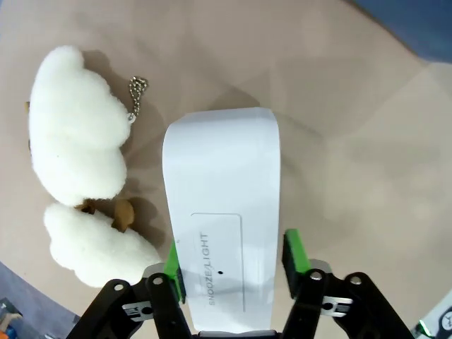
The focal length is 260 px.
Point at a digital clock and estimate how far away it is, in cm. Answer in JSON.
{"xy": [221, 169], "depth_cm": 9.6}
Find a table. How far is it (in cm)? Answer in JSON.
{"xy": [353, 141], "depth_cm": 16.2}
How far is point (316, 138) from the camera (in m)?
0.162
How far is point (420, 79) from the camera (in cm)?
13.9
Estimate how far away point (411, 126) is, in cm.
15.3
